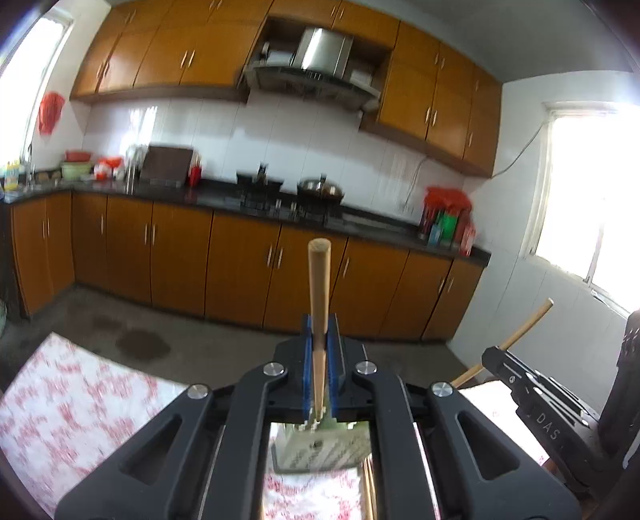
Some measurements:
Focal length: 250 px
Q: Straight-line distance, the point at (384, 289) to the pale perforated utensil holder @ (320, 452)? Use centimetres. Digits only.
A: 136.2
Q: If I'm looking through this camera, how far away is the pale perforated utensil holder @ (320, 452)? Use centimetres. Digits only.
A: 21.5
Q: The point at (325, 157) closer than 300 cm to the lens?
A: yes
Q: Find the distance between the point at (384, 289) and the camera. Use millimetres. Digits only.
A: 1511
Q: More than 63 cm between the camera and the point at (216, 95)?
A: yes
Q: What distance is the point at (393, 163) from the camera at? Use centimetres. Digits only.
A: 181.3
